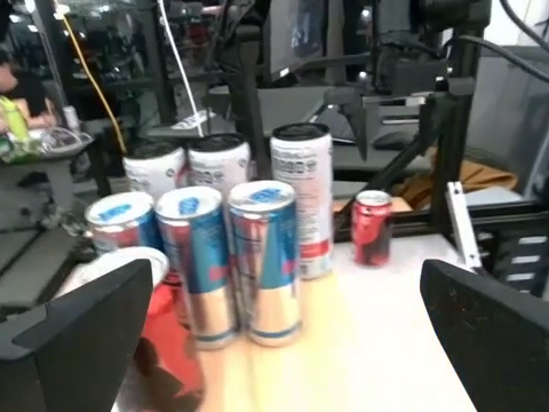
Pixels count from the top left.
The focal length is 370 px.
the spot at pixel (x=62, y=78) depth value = 286 centimetres
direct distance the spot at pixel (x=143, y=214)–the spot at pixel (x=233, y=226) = 7 centimetres
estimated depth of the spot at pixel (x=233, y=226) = 28 centimetres
